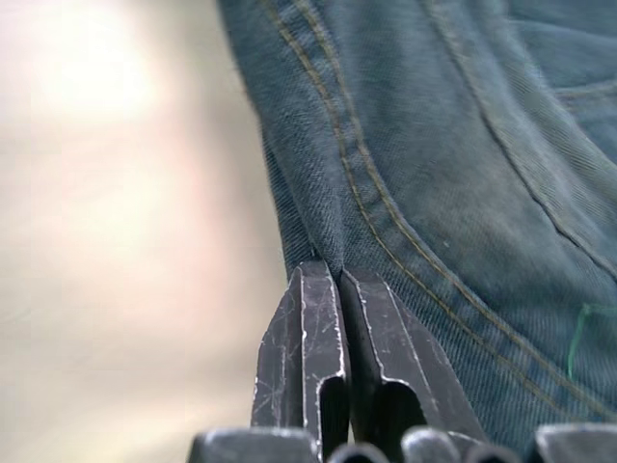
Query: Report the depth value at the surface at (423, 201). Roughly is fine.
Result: 12 centimeters
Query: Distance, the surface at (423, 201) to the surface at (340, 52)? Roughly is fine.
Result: 5 centimeters
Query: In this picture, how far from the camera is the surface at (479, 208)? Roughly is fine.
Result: 12 centimeters
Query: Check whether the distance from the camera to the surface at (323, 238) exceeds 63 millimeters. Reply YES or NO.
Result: YES
